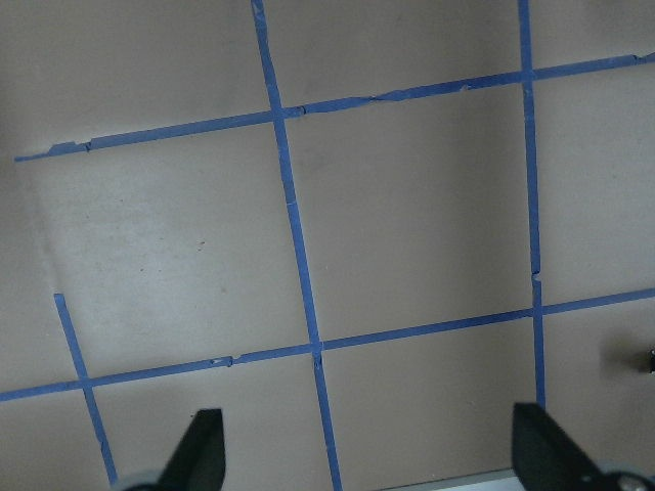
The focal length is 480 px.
Does the spot at pixel (364,160) lie beyond 35 cm of the camera?
A: No
B: Yes
B
depth of the spot at pixel (436,128)
A: 88.1 cm
B: 45.8 cm
B
Estimate the camera's range to the spot at pixel (437,388).
A: 52.5 cm
B: 29.7 cm
C: 16.8 cm
D: 92.7 cm
A
